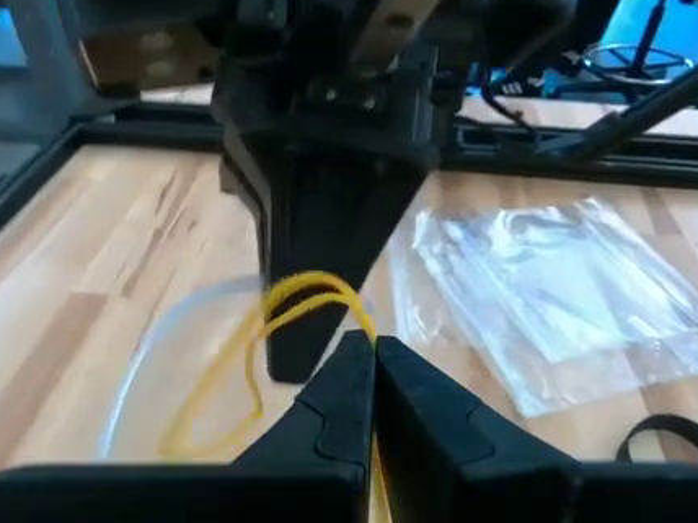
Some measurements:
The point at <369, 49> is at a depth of 11.8 cm.
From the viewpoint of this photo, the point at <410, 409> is 7.4 cm away.
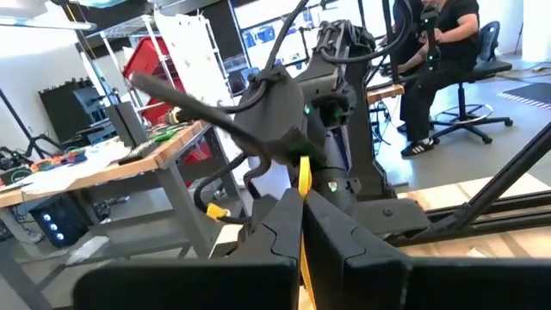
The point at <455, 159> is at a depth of 227.2 cm.
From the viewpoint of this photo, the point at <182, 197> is 121.4 cm away.
